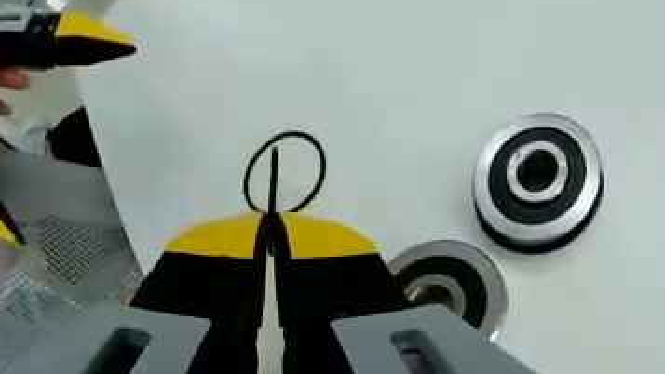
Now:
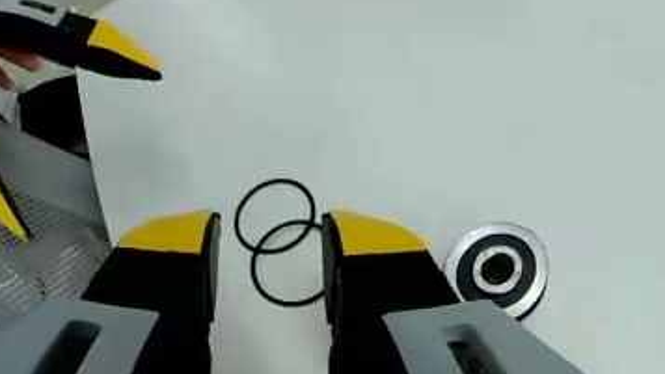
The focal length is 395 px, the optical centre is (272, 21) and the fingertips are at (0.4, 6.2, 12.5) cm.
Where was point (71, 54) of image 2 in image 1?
[47, 55]
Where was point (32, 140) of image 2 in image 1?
[46, 162]
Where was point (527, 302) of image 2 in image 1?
[582, 207]
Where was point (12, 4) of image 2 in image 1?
out of view
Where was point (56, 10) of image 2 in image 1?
[22, 16]
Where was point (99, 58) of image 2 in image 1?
[72, 49]
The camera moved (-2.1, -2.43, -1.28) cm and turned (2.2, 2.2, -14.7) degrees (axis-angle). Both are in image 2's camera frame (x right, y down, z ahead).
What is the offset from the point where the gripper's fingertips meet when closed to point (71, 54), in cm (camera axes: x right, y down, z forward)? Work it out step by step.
Same point in image 1: (47, 55)
Lens distortion: too large to triangulate
Depth ≈ 21.6 cm
Right of the camera ≈ -12.1 cm
Down from the camera ≈ 2.0 cm
Offset = (right, down, depth) - fingertips = (-12.1, 2.0, 21.6) - (0.4, 6.2, 12.5) = (-12.5, -4.2, 9.1) cm
Between the fingers? no
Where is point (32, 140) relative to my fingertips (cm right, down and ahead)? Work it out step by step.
Same point in image 1: (46, 162)
Lens distortion: too large to triangulate
Depth ≈ 25.4 cm
Right of the camera ≈ -18.5 cm
Down from the camera ≈ 9.2 cm
Offset = (right, down, depth) - fingertips = (-18.5, 9.2, 25.4) - (0.4, 6.2, 12.5) = (-18.9, 3.0, 12.9) cm
Between the fingers? no
